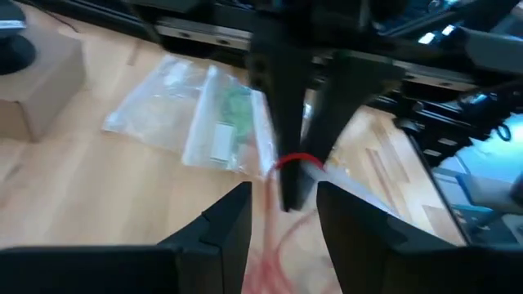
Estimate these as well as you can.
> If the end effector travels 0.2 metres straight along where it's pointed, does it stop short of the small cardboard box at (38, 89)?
no
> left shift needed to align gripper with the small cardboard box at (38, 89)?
yes
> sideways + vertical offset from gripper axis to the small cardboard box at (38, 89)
left 0.204 metres; up 0.027 metres
